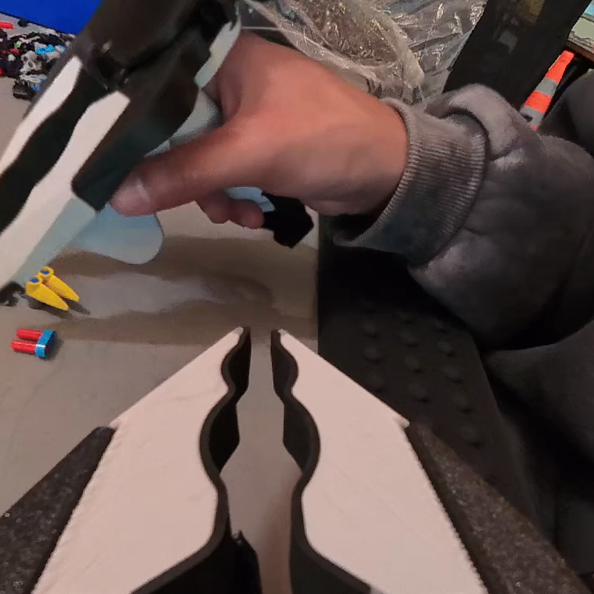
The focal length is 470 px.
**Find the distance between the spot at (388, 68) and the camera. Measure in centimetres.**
86.5 cm

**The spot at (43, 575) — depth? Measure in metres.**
0.058 m

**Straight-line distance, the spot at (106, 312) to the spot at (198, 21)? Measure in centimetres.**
13.6 cm

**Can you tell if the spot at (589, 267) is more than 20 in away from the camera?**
nope

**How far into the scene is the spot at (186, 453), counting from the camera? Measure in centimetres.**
8.3 cm

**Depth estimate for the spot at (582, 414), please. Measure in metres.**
0.234 m

